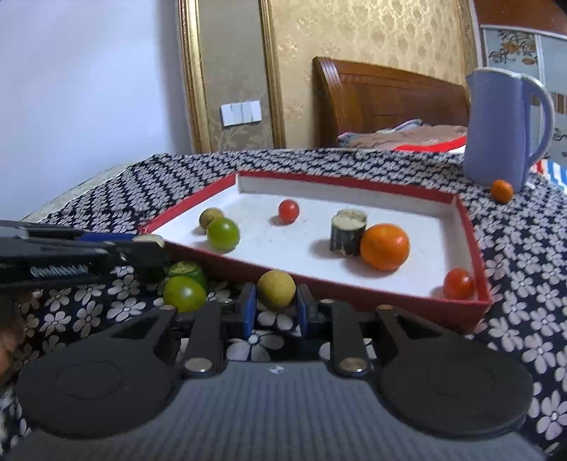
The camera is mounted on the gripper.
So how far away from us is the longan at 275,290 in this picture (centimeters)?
Roughly 13.6 cm.
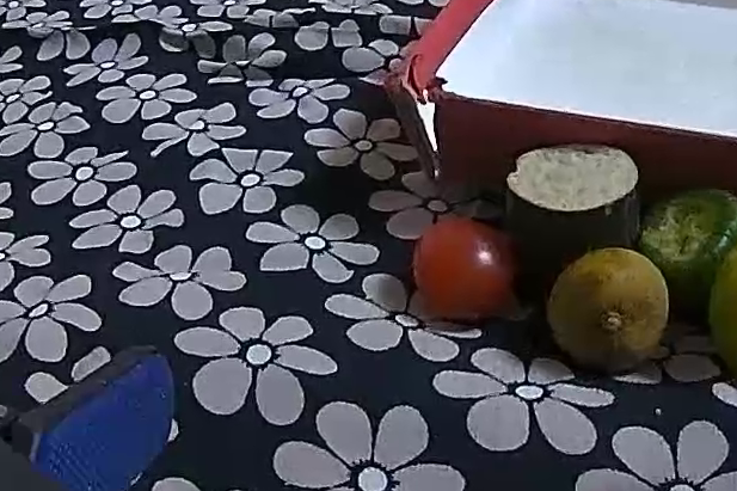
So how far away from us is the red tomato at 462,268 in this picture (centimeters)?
Roughly 21.8 cm.
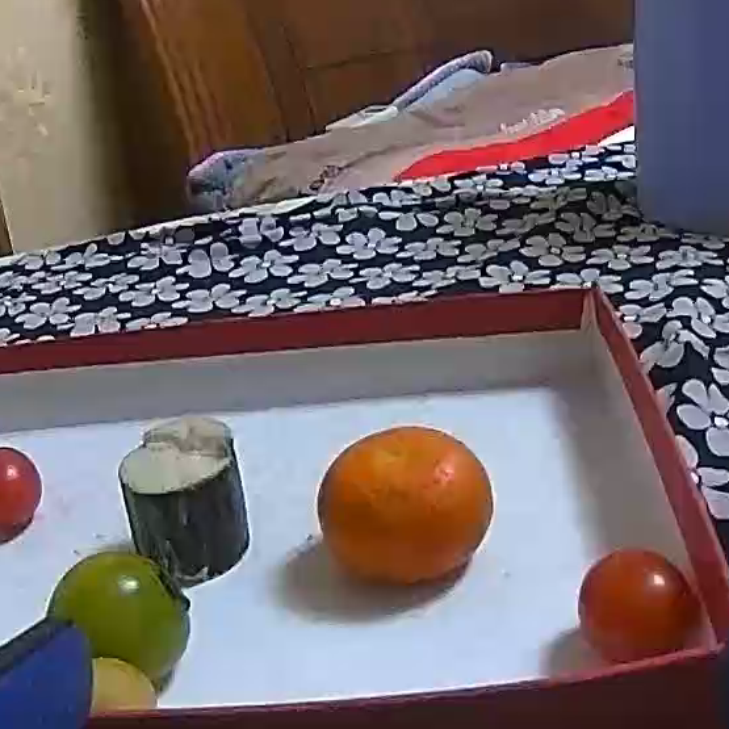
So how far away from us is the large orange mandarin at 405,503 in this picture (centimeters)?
Roughly 24.2 cm.
